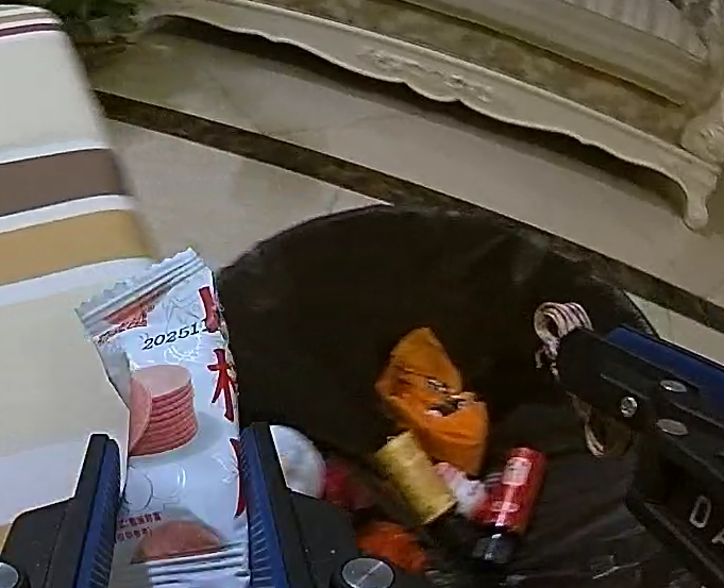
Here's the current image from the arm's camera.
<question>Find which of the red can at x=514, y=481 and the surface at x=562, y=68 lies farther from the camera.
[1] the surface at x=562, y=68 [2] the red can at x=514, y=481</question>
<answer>1</answer>
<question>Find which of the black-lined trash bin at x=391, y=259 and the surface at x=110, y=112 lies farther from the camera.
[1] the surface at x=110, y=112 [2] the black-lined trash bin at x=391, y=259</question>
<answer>1</answer>
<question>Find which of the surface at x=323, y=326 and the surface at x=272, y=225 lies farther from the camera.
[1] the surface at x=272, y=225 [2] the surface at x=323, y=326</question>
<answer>1</answer>
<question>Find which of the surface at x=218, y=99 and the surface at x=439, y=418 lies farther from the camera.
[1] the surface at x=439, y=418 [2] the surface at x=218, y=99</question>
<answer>2</answer>
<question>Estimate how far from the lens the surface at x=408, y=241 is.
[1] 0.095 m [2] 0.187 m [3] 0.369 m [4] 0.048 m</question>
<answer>3</answer>
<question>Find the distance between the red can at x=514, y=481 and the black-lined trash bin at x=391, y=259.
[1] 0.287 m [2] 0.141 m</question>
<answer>2</answer>
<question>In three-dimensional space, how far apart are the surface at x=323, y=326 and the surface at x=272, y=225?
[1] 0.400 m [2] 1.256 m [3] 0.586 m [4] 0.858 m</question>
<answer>4</answer>
